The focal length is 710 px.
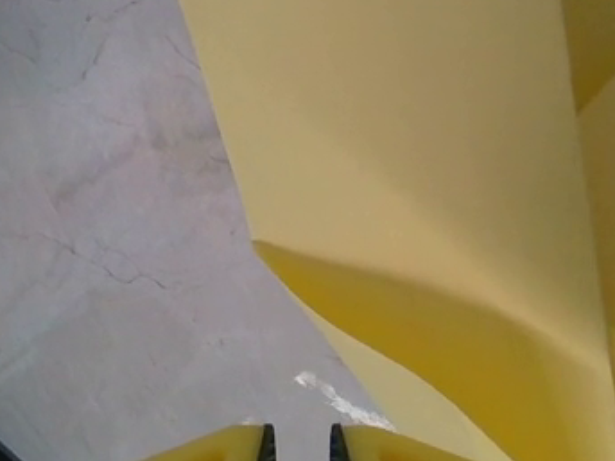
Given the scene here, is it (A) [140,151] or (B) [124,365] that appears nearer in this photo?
(A) [140,151]

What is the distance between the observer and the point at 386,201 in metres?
0.137

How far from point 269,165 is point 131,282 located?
9.0 cm

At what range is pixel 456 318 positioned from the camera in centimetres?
13.3

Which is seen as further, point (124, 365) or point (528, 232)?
point (124, 365)

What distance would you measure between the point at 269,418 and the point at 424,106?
116 mm

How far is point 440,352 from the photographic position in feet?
0.453

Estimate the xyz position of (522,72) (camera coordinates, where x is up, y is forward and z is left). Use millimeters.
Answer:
(24, 108, -33)

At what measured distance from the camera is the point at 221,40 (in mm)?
154

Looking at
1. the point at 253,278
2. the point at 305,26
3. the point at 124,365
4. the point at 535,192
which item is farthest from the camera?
the point at 124,365

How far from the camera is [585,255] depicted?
0.112 meters

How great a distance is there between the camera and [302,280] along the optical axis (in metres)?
0.164

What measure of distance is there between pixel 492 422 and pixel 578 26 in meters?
0.072

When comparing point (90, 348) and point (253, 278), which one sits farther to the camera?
point (90, 348)

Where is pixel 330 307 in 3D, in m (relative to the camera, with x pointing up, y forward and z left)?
(-0.017, 0.157, -0.005)

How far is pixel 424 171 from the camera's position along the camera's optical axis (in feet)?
0.420

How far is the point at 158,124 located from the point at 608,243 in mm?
122

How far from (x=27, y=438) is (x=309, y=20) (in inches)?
11.73

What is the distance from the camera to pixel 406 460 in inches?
3.15

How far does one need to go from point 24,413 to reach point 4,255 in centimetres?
9.3

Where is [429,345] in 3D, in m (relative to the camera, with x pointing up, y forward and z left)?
(-0.022, 0.139, -0.024)

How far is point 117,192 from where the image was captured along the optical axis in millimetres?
216

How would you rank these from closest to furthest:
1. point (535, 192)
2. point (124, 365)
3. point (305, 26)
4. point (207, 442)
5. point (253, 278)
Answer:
point (207, 442) → point (535, 192) → point (305, 26) → point (253, 278) → point (124, 365)
